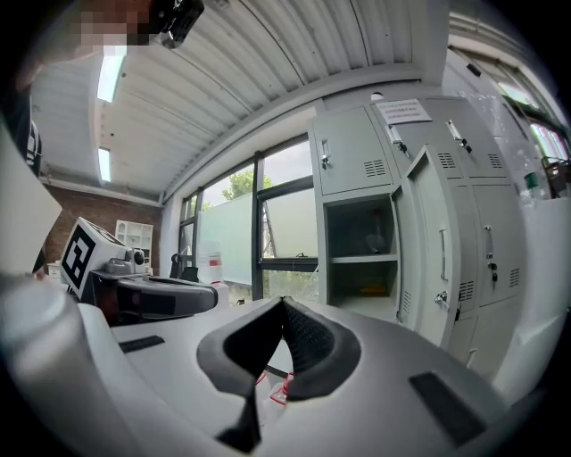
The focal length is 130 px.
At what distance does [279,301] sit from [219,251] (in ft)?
4.553

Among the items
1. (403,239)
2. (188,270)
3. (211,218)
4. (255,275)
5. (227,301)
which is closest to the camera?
(403,239)

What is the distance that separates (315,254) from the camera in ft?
4.435

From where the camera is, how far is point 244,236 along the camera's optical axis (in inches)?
69.14

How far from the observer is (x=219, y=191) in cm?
225.2

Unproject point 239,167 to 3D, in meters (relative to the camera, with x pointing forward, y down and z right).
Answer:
(1.981, -0.987, -0.735)

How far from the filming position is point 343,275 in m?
0.755

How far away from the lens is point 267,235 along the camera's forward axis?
1680 mm

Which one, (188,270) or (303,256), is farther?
(188,270)

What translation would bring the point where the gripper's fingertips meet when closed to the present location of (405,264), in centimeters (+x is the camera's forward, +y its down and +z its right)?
(21.4, 5.4, 36.9)

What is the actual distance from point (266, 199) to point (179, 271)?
1840 mm

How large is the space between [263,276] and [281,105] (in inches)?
77.63

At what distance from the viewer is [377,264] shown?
663 mm

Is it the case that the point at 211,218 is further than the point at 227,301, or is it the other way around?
the point at 211,218

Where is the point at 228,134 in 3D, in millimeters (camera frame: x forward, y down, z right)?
(1570, -1321, -790)

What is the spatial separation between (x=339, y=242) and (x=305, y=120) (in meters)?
1.402

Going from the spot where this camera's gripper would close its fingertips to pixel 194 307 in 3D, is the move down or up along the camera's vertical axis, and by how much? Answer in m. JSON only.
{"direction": "down", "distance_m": 0.024}

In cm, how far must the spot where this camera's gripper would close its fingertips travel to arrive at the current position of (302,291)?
145.9

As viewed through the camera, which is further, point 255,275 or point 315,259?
point 255,275

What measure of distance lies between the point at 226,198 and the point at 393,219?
2.235 m

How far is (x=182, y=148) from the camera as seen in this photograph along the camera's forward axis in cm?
175.7

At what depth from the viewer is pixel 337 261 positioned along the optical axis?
48.1 cm

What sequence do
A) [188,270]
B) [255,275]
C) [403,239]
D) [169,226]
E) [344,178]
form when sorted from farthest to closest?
[169,226]
[188,270]
[255,275]
[344,178]
[403,239]

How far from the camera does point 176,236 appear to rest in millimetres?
2783

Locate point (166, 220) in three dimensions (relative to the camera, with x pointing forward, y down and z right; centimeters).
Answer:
(287.2, -24.1, -314.3)

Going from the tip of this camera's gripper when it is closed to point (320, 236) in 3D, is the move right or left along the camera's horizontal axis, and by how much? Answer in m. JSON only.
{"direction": "right", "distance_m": 0.135}

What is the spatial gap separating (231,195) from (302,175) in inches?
47.46
